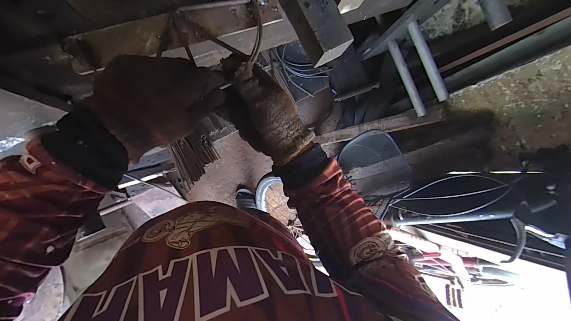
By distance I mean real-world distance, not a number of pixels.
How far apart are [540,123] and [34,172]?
998 millimetres

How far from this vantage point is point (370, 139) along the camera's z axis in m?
0.832

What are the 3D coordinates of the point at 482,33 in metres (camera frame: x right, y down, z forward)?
(0.607, -0.392, 0.766)

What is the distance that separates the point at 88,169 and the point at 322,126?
1.245m

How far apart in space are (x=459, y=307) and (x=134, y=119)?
4.333ft

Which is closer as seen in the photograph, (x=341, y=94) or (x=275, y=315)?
(x=275, y=315)

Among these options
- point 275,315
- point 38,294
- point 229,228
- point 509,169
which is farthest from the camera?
point 509,169

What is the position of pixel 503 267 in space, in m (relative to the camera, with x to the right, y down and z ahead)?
(0.990, 0.487, 1.131)

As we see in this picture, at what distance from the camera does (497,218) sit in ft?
1.845

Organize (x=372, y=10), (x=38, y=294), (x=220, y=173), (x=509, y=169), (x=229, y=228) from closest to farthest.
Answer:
(x=229, y=228)
(x=38, y=294)
(x=372, y=10)
(x=509, y=169)
(x=220, y=173)

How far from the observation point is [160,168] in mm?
982

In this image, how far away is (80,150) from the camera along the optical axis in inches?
8.82

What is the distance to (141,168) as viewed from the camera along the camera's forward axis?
3.120ft

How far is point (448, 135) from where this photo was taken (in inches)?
33.29

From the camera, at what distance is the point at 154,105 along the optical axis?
242 mm

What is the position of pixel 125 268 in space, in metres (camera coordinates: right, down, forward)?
(-0.169, 0.113, 0.262)

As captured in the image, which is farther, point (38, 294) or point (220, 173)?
point (220, 173)

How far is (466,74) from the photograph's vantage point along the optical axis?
2.682 feet

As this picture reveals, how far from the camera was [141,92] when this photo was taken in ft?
0.767

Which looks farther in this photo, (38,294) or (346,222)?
(38,294)

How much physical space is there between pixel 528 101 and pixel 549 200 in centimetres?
31.3

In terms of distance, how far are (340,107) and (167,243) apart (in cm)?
120.1

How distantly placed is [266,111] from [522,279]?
137.7 cm
